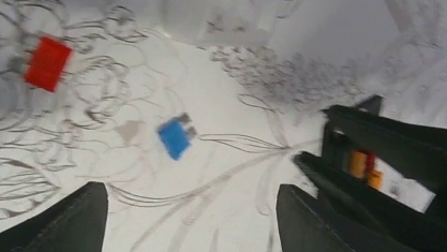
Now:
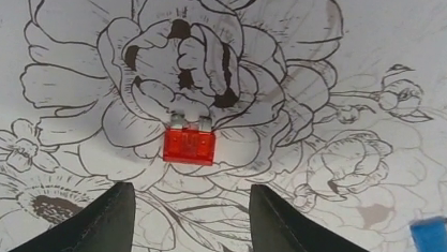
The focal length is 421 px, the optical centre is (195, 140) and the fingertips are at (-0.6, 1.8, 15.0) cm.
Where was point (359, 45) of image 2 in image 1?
out of view
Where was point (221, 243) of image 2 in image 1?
[4, 209]
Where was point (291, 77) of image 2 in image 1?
[25, 17]
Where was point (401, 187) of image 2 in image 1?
[141, 100]
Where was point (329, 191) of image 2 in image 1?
[88, 120]
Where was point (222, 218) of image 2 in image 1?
out of view
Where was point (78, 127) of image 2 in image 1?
out of view
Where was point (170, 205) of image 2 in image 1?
out of view
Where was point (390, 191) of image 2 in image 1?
[135, 106]
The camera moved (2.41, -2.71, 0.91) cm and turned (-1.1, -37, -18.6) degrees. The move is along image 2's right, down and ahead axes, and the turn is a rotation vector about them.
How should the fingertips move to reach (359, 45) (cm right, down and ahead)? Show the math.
Same point in image 1: out of view, so can't triangulate
Depth ≈ 13.6 cm
Right of the camera = (x − centre x) × depth / focal length = (359 − 195) × 13.6 / 421 = 5.3 cm
Down from the camera = (y − centre y) × depth / focal length = (45 − 140) × 13.6 / 421 = -3.1 cm
Offset = (right, down, depth) − fingertips = (5.3, -3.1, 13.6) − (-0.6, 1.8, 15.0) = (5.9, -4.9, -1.4) cm
Between the fingers? no
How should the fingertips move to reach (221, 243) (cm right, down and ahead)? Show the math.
Same point in image 1: (4, 209)
Lens distortion: small
Without the rotation = (4, 209) rotated by (1.1, 37, 18.6) degrees = (275, 179)
Shift in y = 179 − 243 = -64 px
Pixels from centre = 179 − 140 = 39 px
Depth = (focal length × move down − pixels from centre × move ahead) / shift = (421 × (-2.71) − 39 × 0.91) / (-64) = (-1140.91 − 35.49) / (-64) = -1176.4 / (-64) = 18.4 cm
Right of the camera = (x − centre x) × depth / focal length = (221 − 195) × 18.4 / 421 = 1.1 cm
Down from the camera = (y − centre y) × depth / focal length = (243 − 140) × 18.4 / 421 = 4.5 cm
Offset = (right, down, depth) − fingertips = (1.1, 4.5, 18.4) − (-0.6, 1.8, 15.0) = (1.7, 2.7, 3.4) cm
Between the fingers? no
